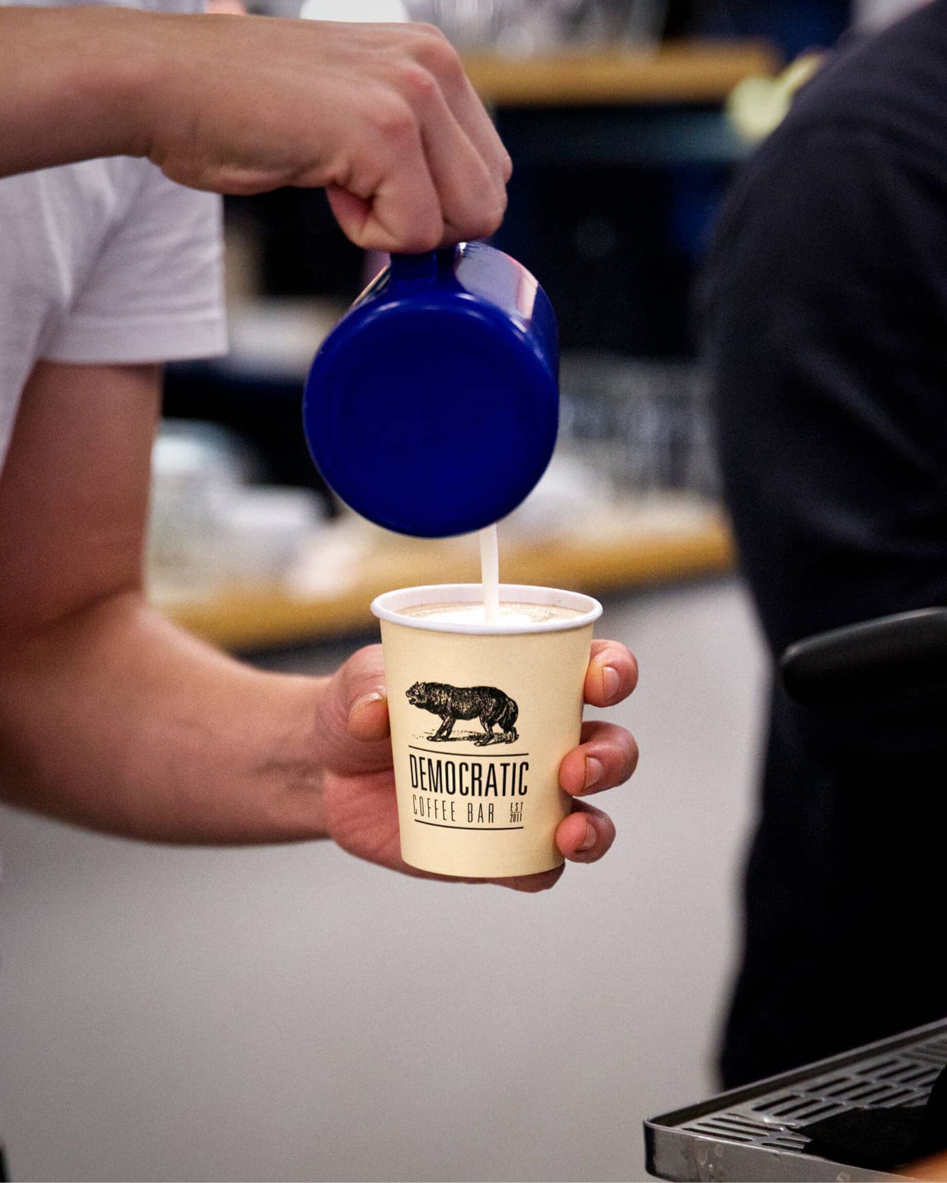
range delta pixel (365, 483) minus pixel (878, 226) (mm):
-390
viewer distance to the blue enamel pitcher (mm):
708
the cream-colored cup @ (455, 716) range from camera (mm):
742
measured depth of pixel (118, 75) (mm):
685
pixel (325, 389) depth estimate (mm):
711
